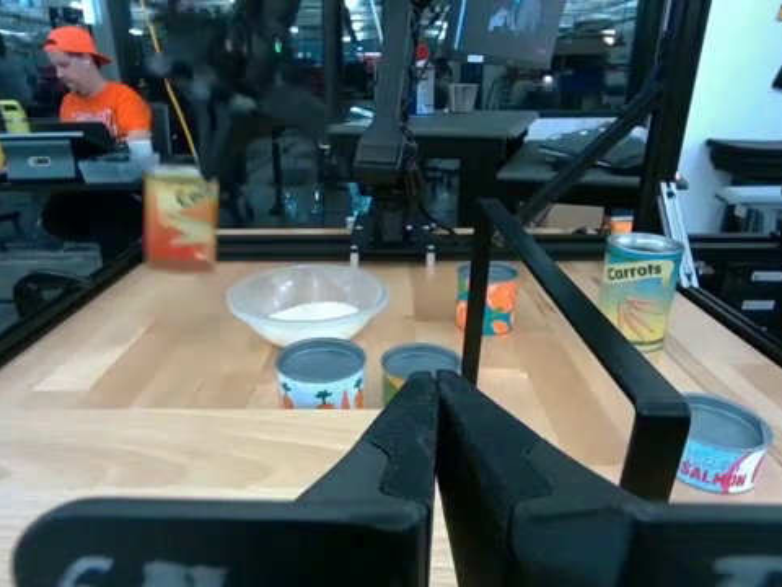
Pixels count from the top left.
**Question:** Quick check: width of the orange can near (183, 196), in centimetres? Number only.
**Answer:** 6.7

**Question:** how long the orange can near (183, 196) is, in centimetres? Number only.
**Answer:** 10.0

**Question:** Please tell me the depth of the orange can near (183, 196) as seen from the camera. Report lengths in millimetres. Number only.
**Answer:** 503

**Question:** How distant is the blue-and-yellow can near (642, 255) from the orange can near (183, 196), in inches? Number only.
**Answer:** 16.8

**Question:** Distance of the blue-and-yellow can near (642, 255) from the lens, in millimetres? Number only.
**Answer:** 464

